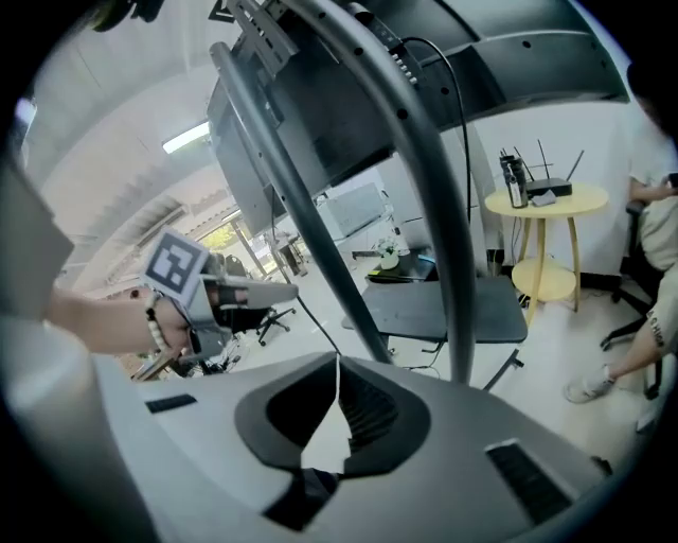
Estimate the camera's range to the surface at 300,188. Use cm. A rough figure will do. Number only.
26
For this image, determine the depth of the surface at 349,199. Use cm. A rough figure will do. Number only.
98
What's the z-distance of the surface at 466,247 from the camera (cm)? A rough figure will do. Number only.
16
What's the distance from my viewpoint to the surface at 213,370 (cm)? A rough figure will do. Number only.
152
Report the depth value at the surface at 299,275. Use cm. A rough figure will do. Number only.
364
Tell me how far into the scene the surface at 446,159 sits, measured from the camera. Use cm. A rough figure will do. Number only.
13
How far off is the surface at 426,262 from whoever took this picture (cm)? A rough figure will do. Number only.
87
Distance between the surface at 299,275 and the surface at 466,247 please
Use cm. A rough figure will do. Number only.
364
